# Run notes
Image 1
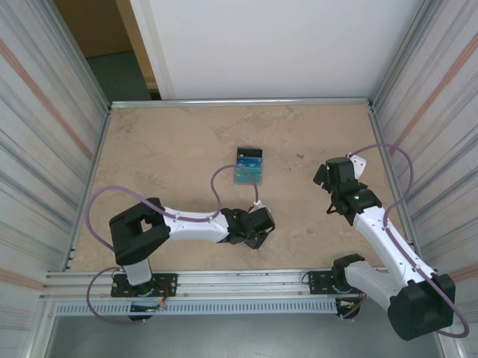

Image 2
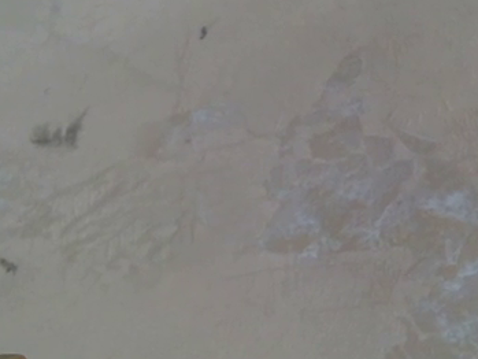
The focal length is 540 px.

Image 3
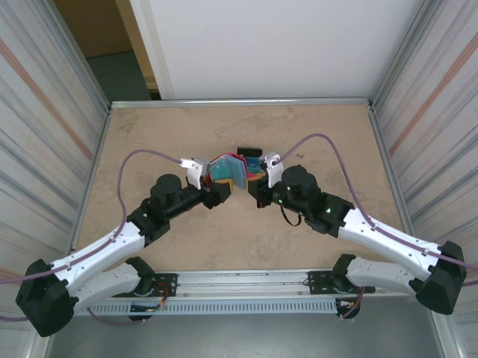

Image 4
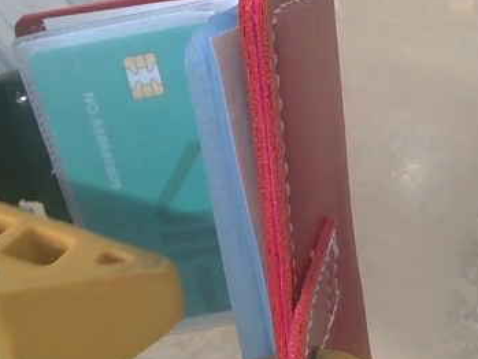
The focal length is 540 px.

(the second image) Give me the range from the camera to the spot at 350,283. 242 millimeters.
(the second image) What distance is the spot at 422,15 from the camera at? 288 millimeters.
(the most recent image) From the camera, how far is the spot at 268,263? 78 millimeters.
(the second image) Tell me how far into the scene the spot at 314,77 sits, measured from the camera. 288 millimeters.
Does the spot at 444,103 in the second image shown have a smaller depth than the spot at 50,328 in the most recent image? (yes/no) No.
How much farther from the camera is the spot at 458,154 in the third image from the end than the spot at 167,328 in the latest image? 132 millimeters.
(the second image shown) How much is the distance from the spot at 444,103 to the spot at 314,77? 70 millimeters.
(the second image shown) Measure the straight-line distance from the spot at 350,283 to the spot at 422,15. 153 millimeters.
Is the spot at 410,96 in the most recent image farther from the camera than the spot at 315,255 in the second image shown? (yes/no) Yes.
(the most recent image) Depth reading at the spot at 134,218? 146 millimeters.
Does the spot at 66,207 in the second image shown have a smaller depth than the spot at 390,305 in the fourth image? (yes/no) Yes.
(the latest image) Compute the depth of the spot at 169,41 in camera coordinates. 128 millimeters.
